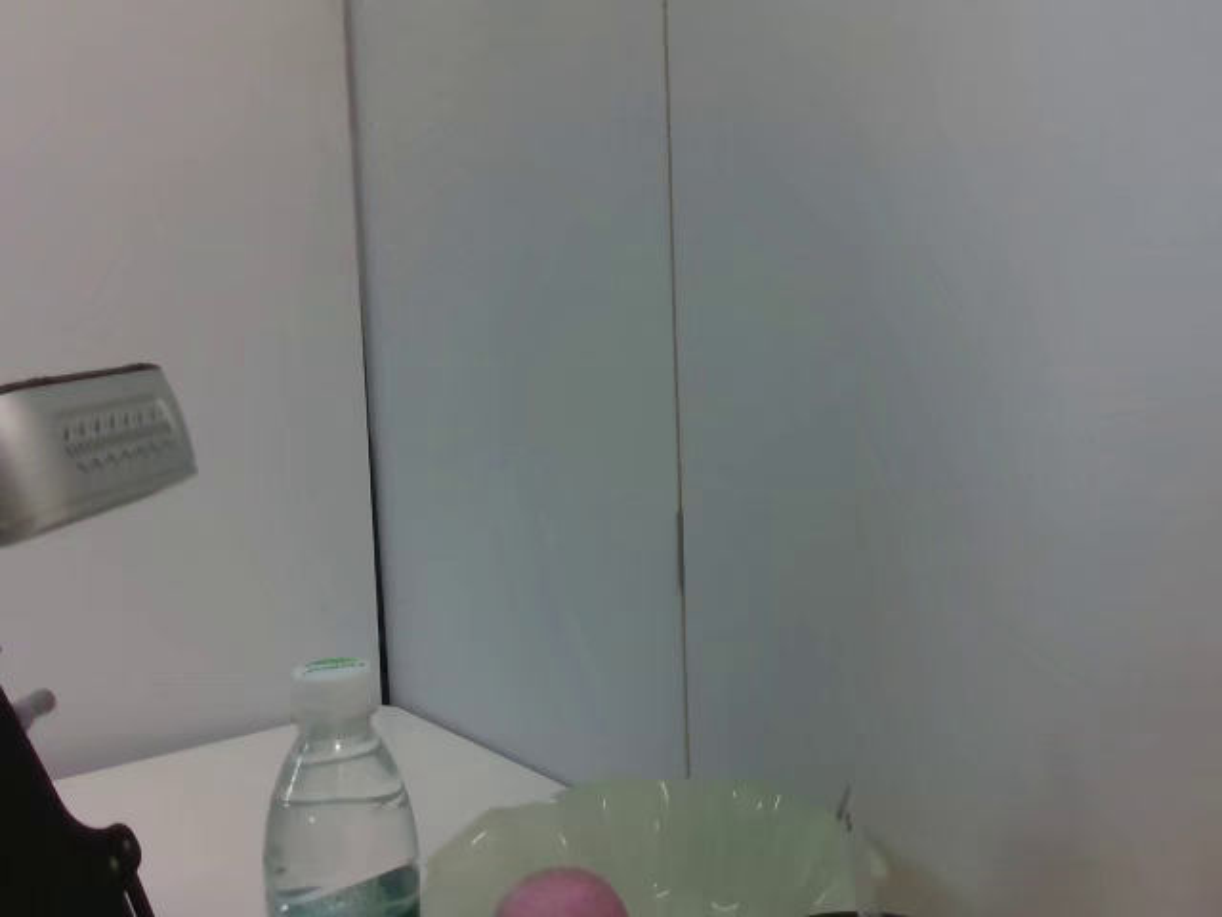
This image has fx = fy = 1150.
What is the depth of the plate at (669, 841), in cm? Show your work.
Physical span ~ 20.1 cm
Edges: (442, 849), (844, 849)
Span in pixels = 844 - 442 = 402 px
Depth = focal length * physical span / span in pixels = 1150 * 20.1 / 402 = 57.5 cm
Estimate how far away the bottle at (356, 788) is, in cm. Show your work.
Physical span ~ 5.0 cm
Edges: (273, 788), (405, 788)
Span in pixels = 405 - 273 = 132 px
Depth = focal length * physical span / span in pixels = 1150 * 5.0 / 132 = 43.6 cm
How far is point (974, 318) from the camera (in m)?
0.505
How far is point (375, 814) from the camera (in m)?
0.451
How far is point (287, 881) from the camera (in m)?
0.446
